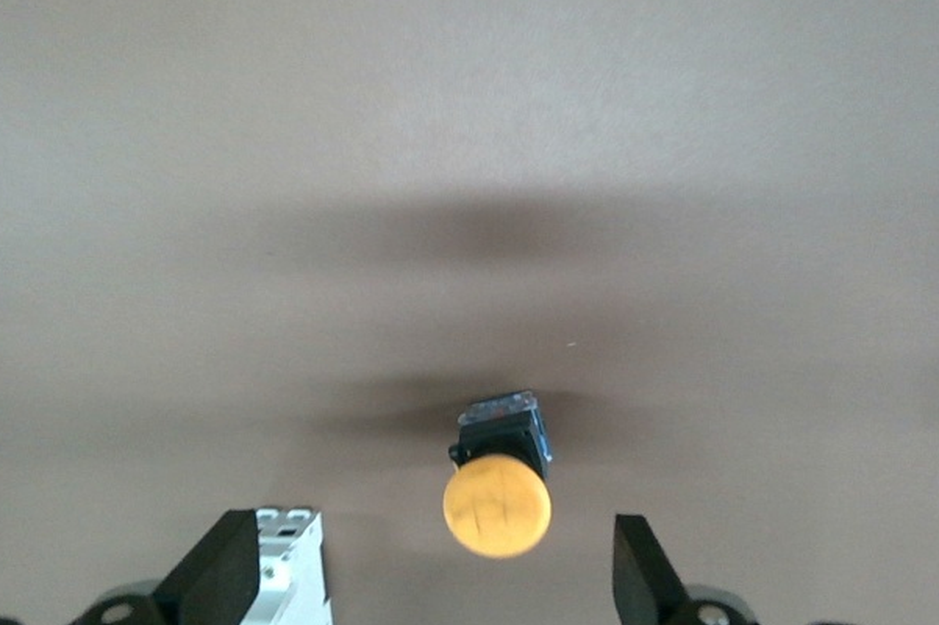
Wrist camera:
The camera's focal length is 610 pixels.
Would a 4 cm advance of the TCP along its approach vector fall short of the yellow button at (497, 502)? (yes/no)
yes
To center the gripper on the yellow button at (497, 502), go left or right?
That's right.
